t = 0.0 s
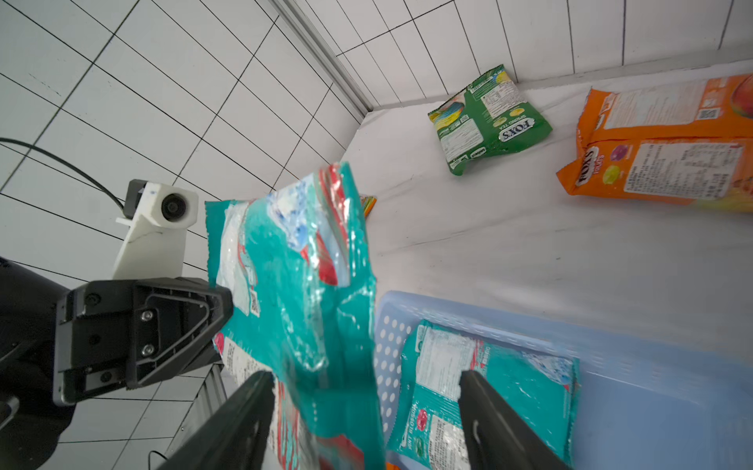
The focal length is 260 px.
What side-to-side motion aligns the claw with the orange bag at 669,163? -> The side offset from the fingertips to the orange bag at 669,163 works out to 26.8 centimetres right.
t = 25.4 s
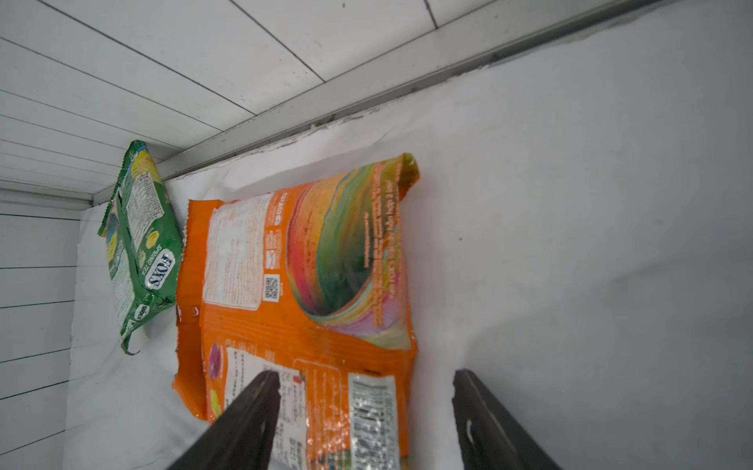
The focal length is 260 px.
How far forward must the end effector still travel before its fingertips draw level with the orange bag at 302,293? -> Only counting the approach direction, the orange bag at 302,293 is forward of the fingertip plane by 2.8 centimetres.
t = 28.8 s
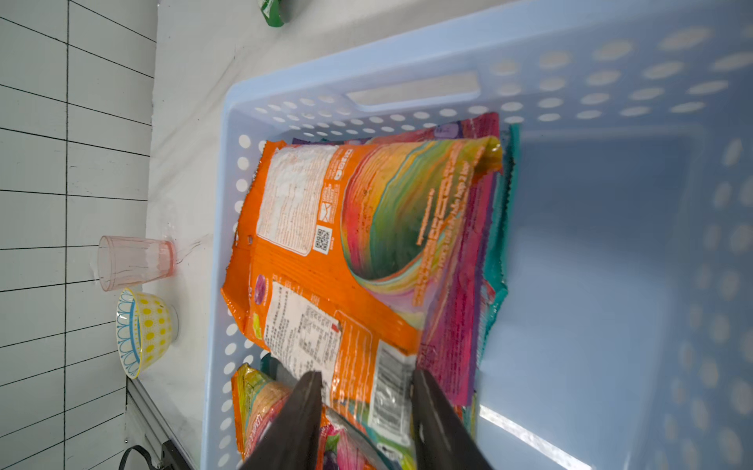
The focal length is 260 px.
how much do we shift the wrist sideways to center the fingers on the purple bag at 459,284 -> To line the gripper up with the purple bag at 459,284, it needs to move 3.9 centimetres right.
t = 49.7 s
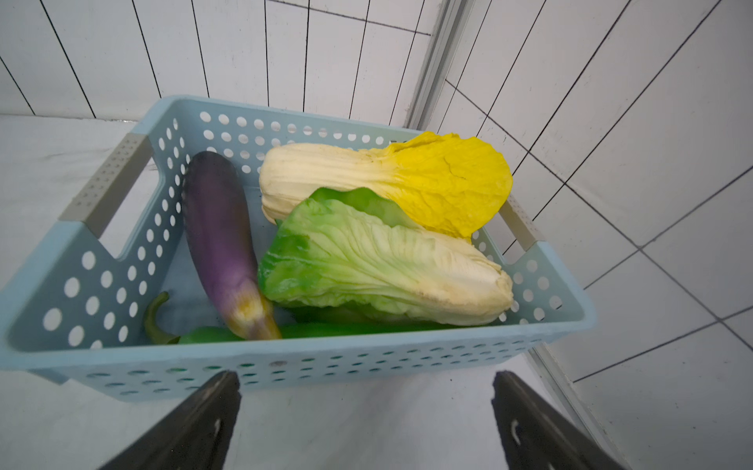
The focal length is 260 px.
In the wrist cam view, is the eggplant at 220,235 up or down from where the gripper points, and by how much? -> According to the wrist camera, the eggplant at 220,235 sits relative to the claw's center line at 0.9 centimetres up.
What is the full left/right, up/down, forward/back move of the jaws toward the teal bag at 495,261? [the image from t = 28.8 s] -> For the tool tip to get to the teal bag at 495,261, move it 6.7 centimetres right, 1.5 centimetres up and 5.5 centimetres forward.
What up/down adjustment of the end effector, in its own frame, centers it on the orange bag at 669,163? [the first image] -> The gripper's vertical error to the orange bag at 669,163, expressed in its own frame, is 3.7 centimetres up.
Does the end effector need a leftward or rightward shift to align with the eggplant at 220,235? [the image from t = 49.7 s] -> Measured against the claw, the eggplant at 220,235 lies left.
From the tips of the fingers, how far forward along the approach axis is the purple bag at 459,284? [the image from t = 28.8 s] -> Along where the gripper points, the separation between its tips and the purple bag at 459,284 is 2.9 centimetres.
